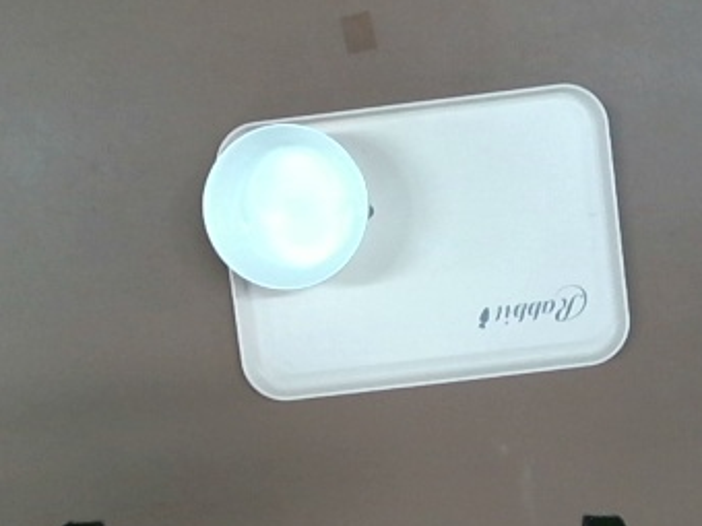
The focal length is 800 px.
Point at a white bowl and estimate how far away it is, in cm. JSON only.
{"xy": [283, 190], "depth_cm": 61.2}
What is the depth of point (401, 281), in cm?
63.1
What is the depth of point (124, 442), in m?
0.642
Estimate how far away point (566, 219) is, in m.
0.626
